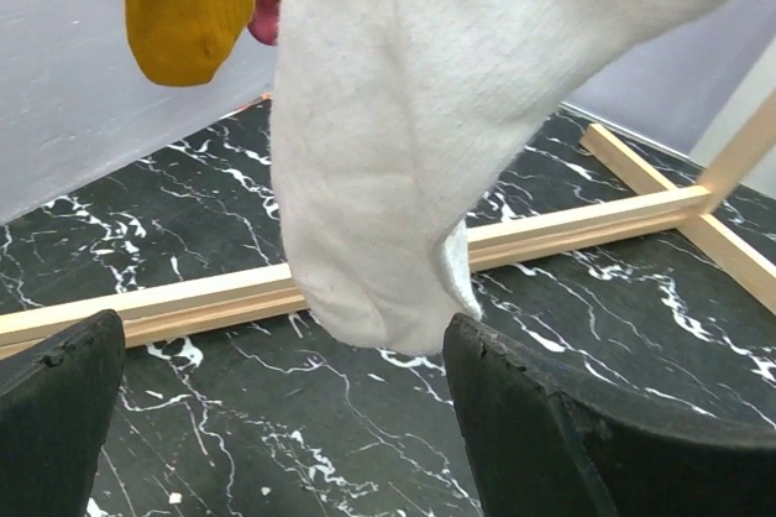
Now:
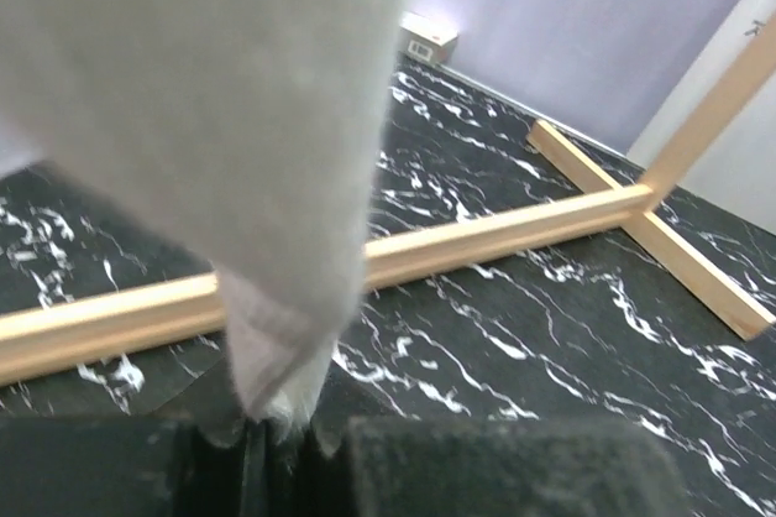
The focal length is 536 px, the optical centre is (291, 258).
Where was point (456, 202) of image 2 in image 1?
[502, 204]
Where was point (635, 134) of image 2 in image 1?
[698, 134]
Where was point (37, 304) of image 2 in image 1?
[114, 292]
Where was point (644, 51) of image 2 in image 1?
[707, 49]
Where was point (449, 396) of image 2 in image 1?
hidden
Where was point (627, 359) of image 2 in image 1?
[672, 356]
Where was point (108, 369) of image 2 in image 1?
[171, 348]
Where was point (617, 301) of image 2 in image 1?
[666, 300]
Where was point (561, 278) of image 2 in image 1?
[607, 277]
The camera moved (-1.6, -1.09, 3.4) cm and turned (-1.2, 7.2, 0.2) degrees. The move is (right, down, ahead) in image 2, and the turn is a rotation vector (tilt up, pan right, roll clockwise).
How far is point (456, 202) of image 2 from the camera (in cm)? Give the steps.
Same point in image 1: (502, 204)
Lens distortion: small
Without the rotation = (502, 204) rotated by (1.2, -7.2, -0.2) degrees = (428, 194)
Shift in x = 428 - 456 = -28 px
Pixels from centre = 428 - 291 = 137 px
Depth = (focal length * move right - pixels from centre * move ahead) / shift = (536 * (-1.6) - 137 * 3.4) / (-28) = (-857.6 - 465.8) / (-28) = -1323.4 / (-28) = 47.3 cm
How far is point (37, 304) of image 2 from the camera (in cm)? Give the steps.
Same point in image 1: (114, 292)
Lens distortion: small
Without the rotation = (114, 292) rotated by (1.2, -7.2, -0.2) degrees = (36, 283)
Shift in y = 283 - 304 = -21 px
Pixels from centre = 283 - 258 = 25 px
Depth = (focal length * move down - pixels from centre * move ahead) / shift = (536 * (-1.09) - 25 * 3.4) / (-21) = (-584.24 - 85) / (-21) = -669.24 / (-21) = 31.9 cm
